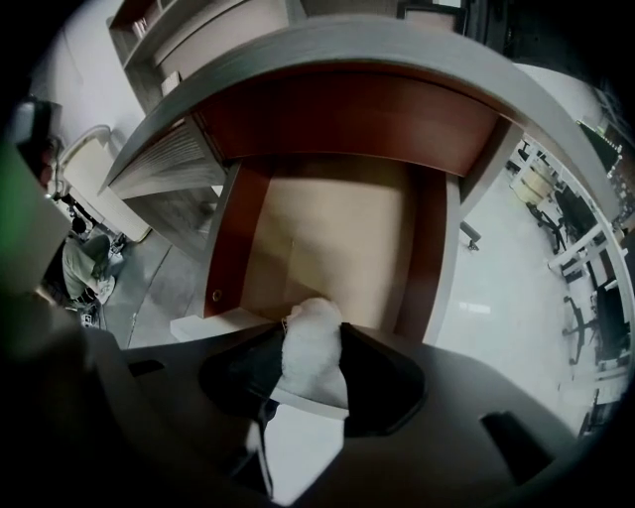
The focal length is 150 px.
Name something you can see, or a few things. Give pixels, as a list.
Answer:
- desk drawer (341, 239)

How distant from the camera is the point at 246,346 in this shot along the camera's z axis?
55 mm
